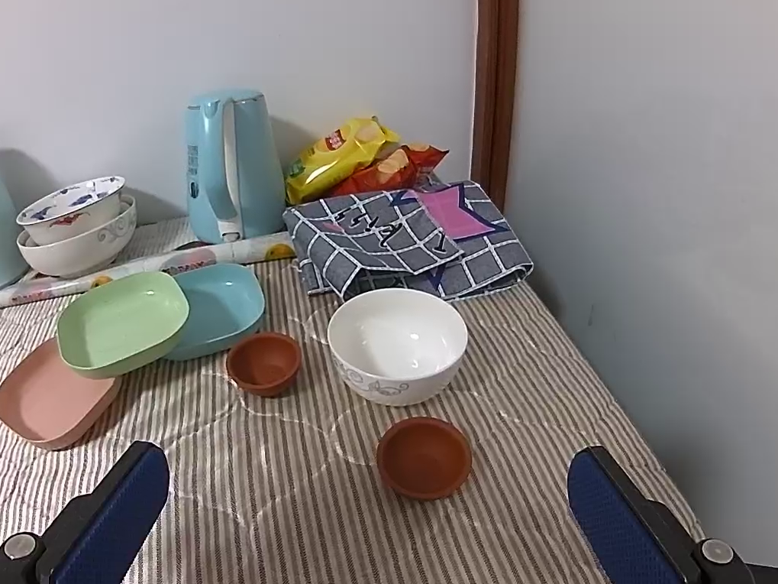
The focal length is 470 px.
Splitting the image down the middle, would the right piece hold more or less of the kettle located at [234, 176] than the left piece? less
A case fits the small brown bowl located at [421, 452] snugly. Would there be room to spare if the white bowl located at [395, 341] were put in it instead? no
If someone assumed the kettle was exactly as large as the small brown bowl located at [421, 452], would they overestimate or underestimate the size of the kettle? underestimate
Say the kettle is blown rightward. Does it drift toward the edge or the middle of the image? the middle
